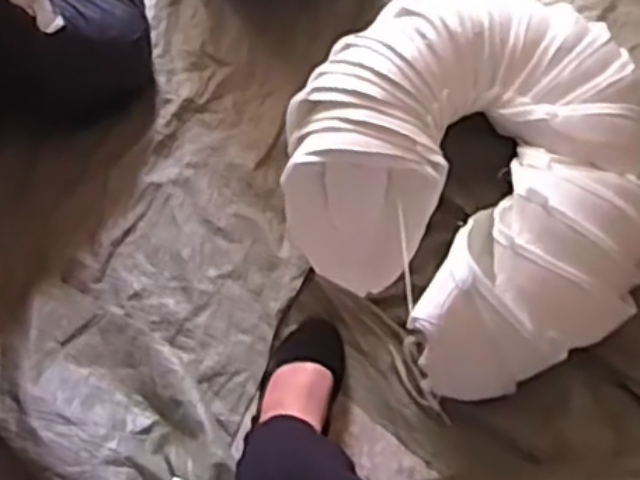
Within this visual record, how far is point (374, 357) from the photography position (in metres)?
1.083

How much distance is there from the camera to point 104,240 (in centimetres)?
114.6

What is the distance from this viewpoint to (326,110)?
43.73 inches

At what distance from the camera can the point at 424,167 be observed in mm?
1095

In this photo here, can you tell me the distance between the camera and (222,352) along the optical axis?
1085 millimetres

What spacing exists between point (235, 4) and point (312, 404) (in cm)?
70.6

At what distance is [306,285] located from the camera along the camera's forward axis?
111.7 centimetres

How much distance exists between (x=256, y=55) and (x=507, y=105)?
427mm

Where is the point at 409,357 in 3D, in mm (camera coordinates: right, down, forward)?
(99, 137, 1054)

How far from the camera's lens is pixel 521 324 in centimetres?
101.5

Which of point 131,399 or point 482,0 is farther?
point 482,0

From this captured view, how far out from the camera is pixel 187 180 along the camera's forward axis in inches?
47.53

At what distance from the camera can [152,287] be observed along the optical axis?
1.121m

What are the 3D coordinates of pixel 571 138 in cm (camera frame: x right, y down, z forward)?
(30.5, -13.1, 108.1)

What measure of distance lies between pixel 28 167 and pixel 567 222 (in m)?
0.724

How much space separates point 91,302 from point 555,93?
66.9cm

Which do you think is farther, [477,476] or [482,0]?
[482,0]

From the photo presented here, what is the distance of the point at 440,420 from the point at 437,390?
0.048 meters

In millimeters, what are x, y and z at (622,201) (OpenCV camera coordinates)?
(355, -52, 1068)

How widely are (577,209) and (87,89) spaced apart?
2.232 feet
